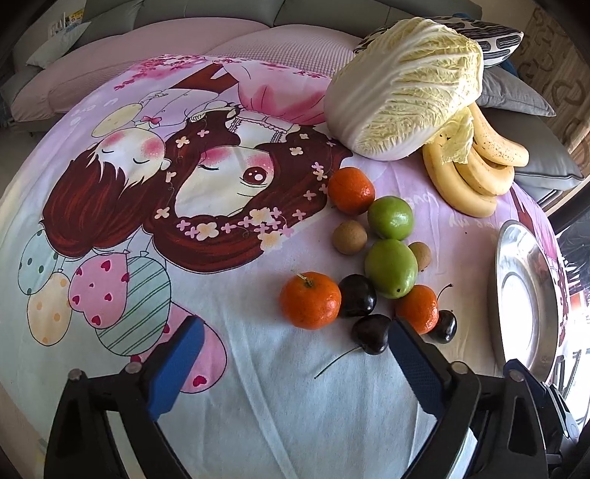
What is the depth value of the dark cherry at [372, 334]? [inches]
5.4 inches.

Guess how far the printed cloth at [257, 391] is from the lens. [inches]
4.8 inches.

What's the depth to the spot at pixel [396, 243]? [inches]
6.1 inches.

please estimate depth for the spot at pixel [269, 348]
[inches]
5.4 inches.

